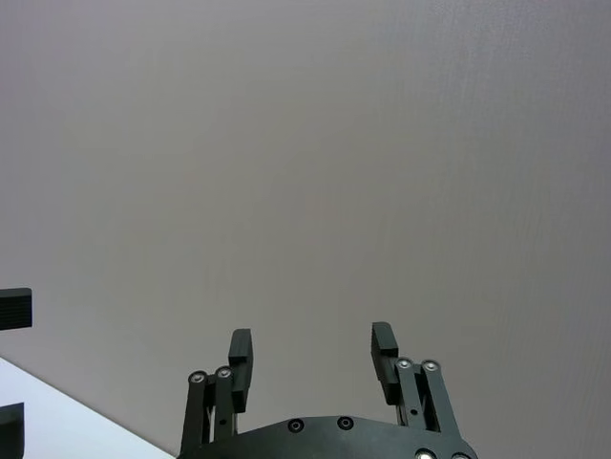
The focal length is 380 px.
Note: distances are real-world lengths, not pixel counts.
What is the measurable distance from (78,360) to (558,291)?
466mm

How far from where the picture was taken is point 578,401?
21.8 centimetres

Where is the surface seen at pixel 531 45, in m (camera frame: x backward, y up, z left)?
(-0.218, 0.108, -0.134)

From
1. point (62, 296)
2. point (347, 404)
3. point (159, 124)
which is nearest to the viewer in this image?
point (347, 404)

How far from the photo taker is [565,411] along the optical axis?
0.22 metres

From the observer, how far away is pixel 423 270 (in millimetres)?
253

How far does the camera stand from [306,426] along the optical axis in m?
0.11

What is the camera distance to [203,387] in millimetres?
141

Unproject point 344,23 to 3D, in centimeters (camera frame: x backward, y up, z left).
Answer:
(-26.9, 14.8, -3.0)

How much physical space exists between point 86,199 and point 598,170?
0.44 metres

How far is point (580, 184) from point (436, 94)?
10.0 cm

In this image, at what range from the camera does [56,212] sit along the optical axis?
1.386ft

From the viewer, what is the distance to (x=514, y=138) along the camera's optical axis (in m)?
0.23

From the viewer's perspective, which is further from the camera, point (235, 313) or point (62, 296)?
point (62, 296)

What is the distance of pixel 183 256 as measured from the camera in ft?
1.14

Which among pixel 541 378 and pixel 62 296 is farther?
pixel 62 296

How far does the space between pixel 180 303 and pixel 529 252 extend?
28.8 centimetres

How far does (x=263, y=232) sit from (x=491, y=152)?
0.573ft

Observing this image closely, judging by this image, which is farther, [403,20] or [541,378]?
[403,20]

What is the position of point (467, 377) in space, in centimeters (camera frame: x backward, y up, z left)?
(-24.4, -9.7, -10.8)

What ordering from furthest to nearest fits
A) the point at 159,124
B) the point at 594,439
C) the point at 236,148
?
the point at 159,124, the point at 236,148, the point at 594,439

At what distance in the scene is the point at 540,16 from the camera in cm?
21.5

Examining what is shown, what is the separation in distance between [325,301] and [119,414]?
276 mm
